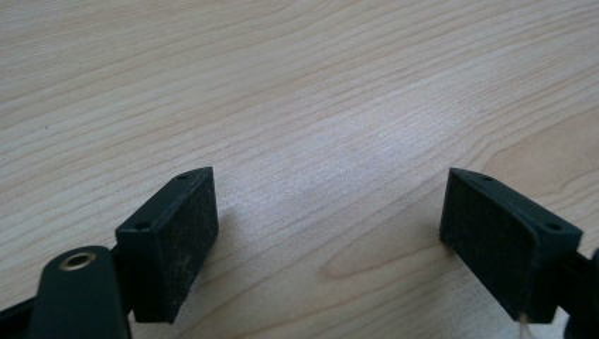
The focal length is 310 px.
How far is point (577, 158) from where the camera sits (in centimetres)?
11.8

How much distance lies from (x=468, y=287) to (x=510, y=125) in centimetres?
7.2

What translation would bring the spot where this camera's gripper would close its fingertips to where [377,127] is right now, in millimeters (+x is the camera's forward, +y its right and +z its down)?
(12, 22, -25)

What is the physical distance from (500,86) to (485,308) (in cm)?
9.6

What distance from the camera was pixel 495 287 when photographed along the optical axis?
7.1cm

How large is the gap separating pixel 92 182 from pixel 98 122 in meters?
0.028

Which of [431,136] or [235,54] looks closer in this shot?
[431,136]

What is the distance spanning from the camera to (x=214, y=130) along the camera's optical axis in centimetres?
12.5

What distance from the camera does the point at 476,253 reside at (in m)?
0.077

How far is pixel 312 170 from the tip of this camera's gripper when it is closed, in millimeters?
9

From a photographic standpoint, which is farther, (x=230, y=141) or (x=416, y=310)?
(x=230, y=141)

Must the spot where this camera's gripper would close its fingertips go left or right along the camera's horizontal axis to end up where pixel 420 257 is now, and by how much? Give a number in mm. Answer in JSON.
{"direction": "right", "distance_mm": 30}

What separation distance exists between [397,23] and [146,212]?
0.488ft

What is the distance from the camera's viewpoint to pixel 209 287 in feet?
0.318

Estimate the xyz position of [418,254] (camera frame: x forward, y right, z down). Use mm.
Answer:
(102, 40, 28)

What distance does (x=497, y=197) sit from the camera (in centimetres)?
7.1

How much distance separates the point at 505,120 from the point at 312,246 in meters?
0.097

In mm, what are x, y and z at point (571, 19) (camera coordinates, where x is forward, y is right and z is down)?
(158, 141, -78)

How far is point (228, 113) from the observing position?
0.129 metres

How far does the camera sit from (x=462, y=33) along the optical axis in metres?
0.153

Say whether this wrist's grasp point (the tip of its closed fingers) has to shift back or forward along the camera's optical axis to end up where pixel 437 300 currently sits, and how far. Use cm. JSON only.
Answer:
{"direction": "back", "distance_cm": 1.8}

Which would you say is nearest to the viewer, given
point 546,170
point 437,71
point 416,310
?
point 416,310

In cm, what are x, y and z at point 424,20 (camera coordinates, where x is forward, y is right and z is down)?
(15.7, 6.4, -7.7)

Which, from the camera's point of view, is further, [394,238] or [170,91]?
[170,91]

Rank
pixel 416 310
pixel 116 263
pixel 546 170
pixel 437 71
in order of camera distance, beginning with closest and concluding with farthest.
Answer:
pixel 116 263
pixel 416 310
pixel 546 170
pixel 437 71

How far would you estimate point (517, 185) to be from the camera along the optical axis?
0.113 m

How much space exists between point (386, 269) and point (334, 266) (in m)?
0.017
